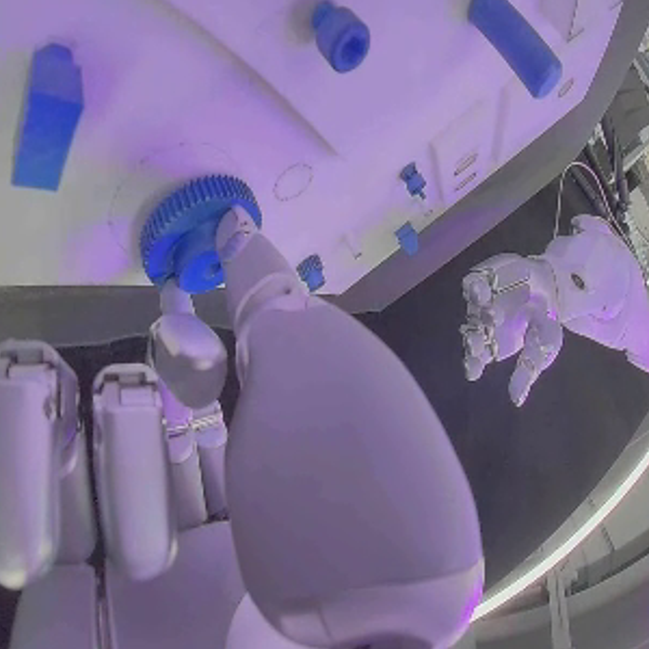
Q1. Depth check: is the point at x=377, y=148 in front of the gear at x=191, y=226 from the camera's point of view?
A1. No.

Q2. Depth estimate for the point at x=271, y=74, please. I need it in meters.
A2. 0.081 m.

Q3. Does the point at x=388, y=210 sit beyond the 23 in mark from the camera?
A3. No.

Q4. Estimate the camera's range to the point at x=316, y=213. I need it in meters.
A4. 0.191 m.

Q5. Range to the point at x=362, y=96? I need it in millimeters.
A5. 111 mm.

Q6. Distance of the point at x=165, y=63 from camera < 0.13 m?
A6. Yes.

